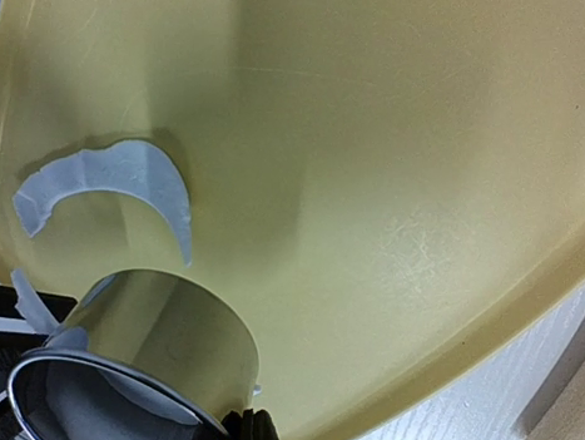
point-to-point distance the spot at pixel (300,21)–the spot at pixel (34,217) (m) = 0.159
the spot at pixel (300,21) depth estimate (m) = 0.115
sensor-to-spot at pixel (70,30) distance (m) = 0.136
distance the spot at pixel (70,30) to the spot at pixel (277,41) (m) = 0.082
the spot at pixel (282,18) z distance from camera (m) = 0.116
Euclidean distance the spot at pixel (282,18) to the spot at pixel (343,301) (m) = 0.098
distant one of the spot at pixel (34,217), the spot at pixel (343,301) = spot at pixel (34,217)
